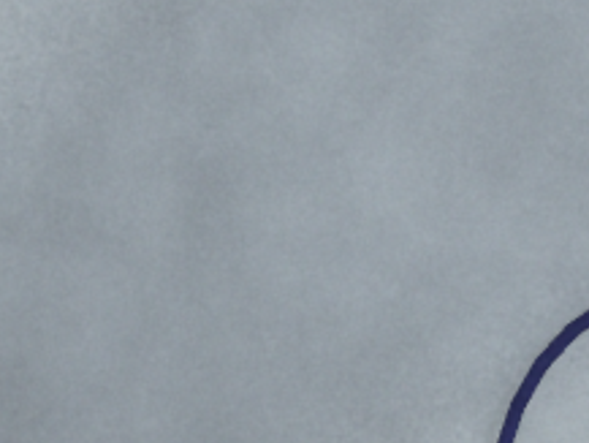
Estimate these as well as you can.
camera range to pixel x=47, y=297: 196 mm.
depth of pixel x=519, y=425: 188 mm.
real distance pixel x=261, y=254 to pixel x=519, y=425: 75 mm.
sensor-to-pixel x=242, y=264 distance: 190 mm.
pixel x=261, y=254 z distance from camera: 189 mm.
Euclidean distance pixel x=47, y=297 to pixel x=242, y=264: 48 mm.
